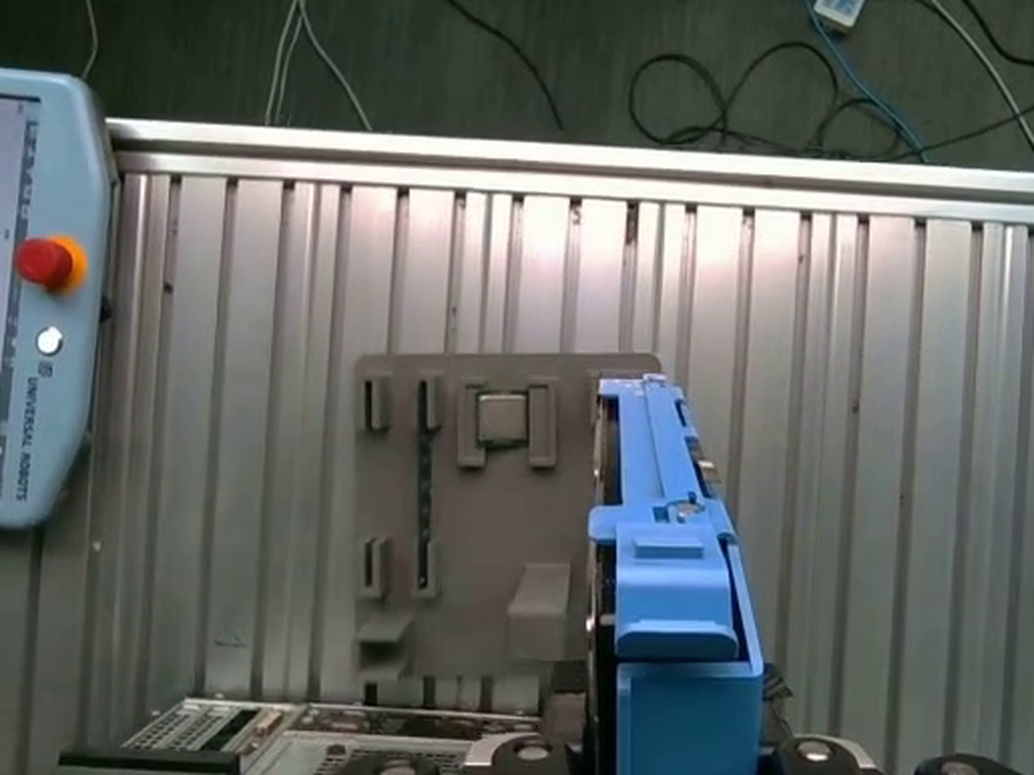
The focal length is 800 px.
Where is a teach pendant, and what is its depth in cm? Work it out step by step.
Pixel: (11, 292)
Edge pixels: (39, 71), (39, 525)
Size in the image = 525 − 71 = 454 px
Real size ≈ 29.3 cm
Depth = focal length × real size / size in the image = 800 × 29.3 / 454 = 51.6 cm
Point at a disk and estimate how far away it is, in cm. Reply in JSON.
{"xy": [663, 575], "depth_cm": 11.7}
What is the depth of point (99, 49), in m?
1.411
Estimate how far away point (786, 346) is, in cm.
54.7
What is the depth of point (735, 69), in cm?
134.9
